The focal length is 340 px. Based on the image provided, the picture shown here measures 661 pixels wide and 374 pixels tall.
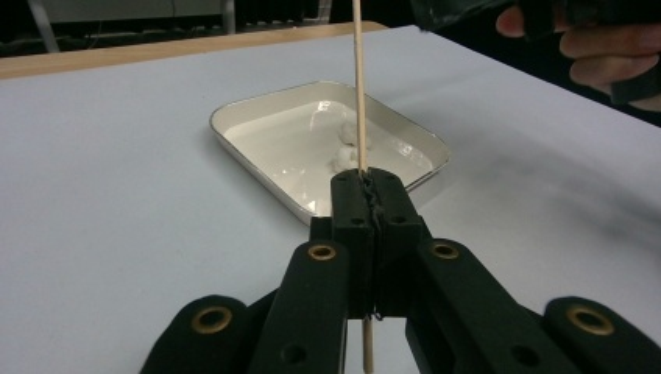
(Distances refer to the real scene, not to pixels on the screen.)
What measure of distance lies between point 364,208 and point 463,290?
30 mm

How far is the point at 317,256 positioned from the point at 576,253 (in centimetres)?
24.2

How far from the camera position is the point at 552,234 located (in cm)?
24.4

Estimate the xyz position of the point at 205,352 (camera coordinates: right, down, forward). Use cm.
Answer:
(-1.8, 2.4, 4.9)

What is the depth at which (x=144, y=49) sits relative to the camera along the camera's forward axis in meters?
0.417

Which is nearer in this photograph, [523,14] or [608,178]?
[523,14]

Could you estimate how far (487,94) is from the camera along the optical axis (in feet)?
1.381

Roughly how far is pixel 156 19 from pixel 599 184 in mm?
2094

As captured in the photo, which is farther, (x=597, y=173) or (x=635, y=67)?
(x=597, y=173)

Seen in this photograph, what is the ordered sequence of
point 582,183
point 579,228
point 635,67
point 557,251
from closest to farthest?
point 635,67 < point 557,251 < point 579,228 < point 582,183

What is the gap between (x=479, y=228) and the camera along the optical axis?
0.237 m

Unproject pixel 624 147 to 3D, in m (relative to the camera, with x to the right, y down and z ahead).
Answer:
(0.324, -0.044, 0.370)

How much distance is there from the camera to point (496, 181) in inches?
11.18

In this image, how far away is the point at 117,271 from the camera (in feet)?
0.566

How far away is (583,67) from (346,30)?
0.425m

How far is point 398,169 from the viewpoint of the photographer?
272 mm

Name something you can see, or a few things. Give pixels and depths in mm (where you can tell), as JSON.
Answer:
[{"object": "white tray", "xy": [236, 117], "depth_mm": 280}, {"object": "thin wooden stick", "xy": [359, 80]}]

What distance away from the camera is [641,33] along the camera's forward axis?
0.610ft
